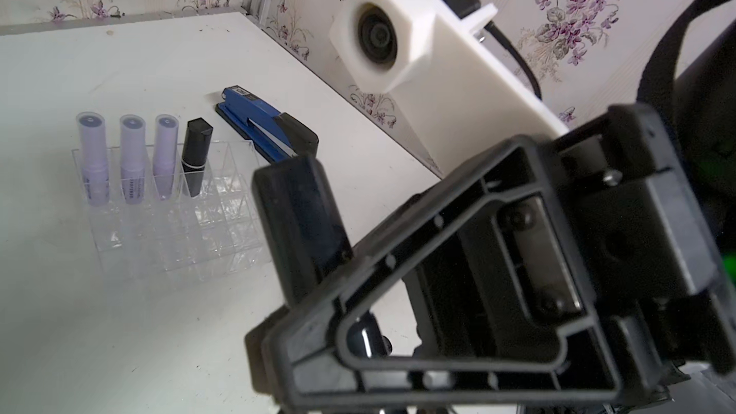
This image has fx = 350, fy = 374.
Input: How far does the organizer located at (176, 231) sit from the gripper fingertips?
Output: 30.6 cm
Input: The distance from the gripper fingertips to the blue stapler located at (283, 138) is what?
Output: 38.6 cm
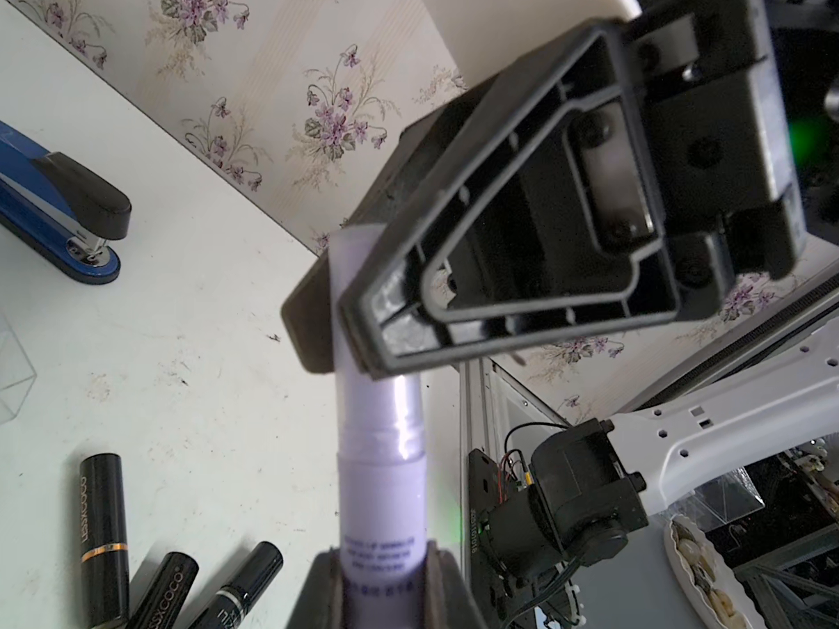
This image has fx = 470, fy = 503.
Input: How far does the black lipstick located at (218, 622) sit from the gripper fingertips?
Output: 19.8 cm
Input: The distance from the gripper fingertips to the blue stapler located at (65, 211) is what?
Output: 33.0 cm
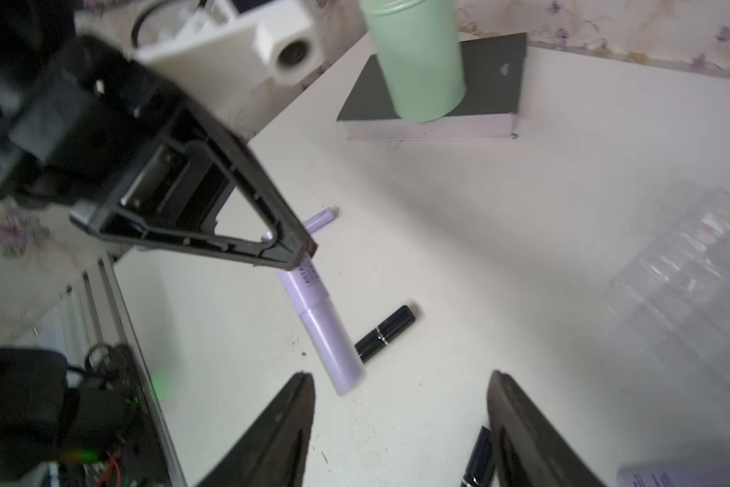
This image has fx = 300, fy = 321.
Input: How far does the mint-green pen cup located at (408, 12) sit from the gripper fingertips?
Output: 32.8 cm
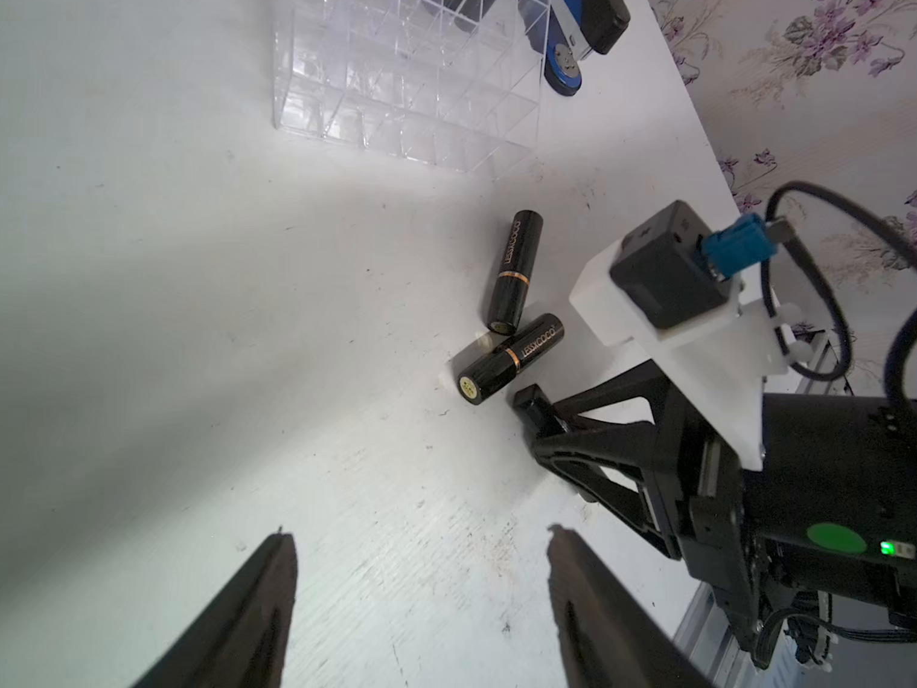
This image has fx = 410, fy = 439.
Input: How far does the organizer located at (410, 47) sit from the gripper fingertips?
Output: 27.0 cm
